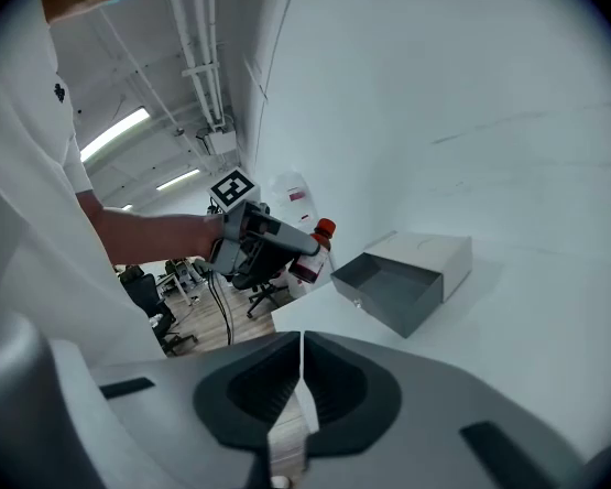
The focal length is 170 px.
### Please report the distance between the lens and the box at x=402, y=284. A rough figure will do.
Approximately 13 inches.

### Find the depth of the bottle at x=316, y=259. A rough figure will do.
Approximately 9 inches.

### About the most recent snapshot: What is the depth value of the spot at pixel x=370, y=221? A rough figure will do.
Approximately 30 inches.

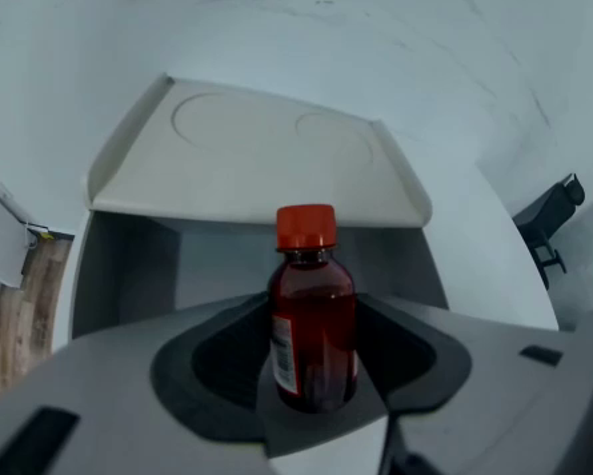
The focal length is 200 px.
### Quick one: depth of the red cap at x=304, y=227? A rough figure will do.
Approximately 4 inches.

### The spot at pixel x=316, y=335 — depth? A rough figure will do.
Approximately 4 inches.

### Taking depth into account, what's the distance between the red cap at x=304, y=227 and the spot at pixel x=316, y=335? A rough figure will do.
Approximately 2 inches.

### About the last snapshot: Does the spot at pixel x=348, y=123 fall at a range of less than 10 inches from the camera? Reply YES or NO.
YES.

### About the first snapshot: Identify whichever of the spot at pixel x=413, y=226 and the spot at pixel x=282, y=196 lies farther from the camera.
The spot at pixel x=282, y=196.

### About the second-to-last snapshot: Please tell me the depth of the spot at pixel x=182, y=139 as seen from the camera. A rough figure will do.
Approximately 95 inches.

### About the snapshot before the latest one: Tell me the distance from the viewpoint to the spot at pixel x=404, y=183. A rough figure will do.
Approximately 20 inches.

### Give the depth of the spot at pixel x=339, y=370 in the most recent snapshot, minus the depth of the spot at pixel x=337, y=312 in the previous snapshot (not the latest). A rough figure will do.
-9 inches.

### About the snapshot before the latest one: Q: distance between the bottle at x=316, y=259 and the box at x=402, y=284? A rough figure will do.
Approximately 9 inches.

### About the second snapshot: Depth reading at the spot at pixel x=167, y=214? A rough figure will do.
Approximately 3 inches.

